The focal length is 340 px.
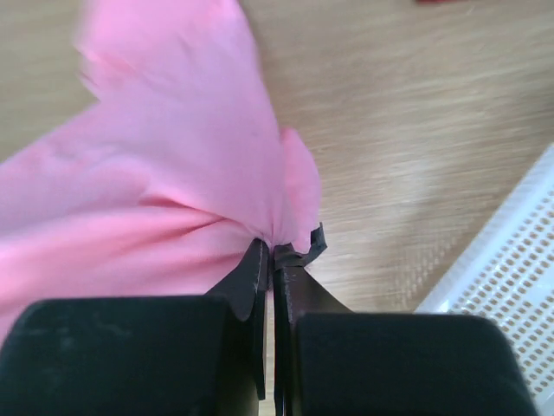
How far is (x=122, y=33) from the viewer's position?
342 millimetres

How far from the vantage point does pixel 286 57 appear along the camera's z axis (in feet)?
1.203

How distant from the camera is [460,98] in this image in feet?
1.166

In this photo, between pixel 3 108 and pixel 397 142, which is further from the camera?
pixel 3 108

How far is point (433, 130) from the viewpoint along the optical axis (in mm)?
364

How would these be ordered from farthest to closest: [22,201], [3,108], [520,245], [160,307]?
[3,108] → [520,245] → [22,201] → [160,307]

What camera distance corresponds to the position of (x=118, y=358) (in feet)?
0.102

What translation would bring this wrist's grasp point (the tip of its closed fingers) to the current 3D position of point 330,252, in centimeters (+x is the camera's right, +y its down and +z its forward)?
(6.4, 3.5, 25.1)

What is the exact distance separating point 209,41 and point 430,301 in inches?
14.61

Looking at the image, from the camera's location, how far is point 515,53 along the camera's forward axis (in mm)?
343

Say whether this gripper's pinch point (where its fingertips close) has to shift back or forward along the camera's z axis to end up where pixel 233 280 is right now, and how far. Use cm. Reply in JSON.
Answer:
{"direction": "back", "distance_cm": 5.2}

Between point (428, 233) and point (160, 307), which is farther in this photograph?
point (428, 233)

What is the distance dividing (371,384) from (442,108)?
1.273 feet

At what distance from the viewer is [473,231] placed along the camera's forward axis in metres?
0.378

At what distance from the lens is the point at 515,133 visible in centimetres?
35.6

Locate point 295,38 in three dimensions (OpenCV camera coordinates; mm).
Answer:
(19, -181, 362)

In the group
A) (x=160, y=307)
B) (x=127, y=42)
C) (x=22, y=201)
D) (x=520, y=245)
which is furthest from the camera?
(x=520, y=245)

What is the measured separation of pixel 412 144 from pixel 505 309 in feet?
0.718

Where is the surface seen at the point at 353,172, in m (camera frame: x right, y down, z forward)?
(0.084, -0.039, 0.381)

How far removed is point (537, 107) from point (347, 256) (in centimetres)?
25.3

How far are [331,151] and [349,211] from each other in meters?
0.071

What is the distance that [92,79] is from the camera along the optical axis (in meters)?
0.382

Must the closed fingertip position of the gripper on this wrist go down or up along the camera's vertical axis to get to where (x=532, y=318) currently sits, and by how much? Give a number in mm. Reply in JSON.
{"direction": "down", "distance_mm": 109}

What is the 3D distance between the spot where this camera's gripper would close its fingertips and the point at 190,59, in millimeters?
248

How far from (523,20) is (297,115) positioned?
24.3 cm

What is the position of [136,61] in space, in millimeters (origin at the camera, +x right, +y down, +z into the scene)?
(-144, -147, 340)
